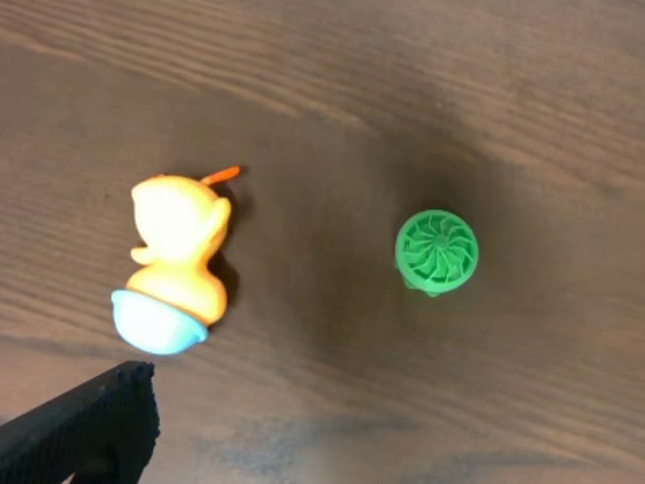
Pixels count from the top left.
Along the approach direction, how far is the yellow duck toy @ column 171, row 302 past the fingertips?
A. 9.9 cm
B. 15.5 cm
B.
The green round toy @ column 436, row 242: how far in front of the fingers, along the direction the hand points?
A. 20.8 cm
B. 13.3 cm
C. 32.4 cm
D. 8.5 cm
A.
Align with the yellow duck toy @ column 171, row 302: left or right?
A. left
B. right
A.
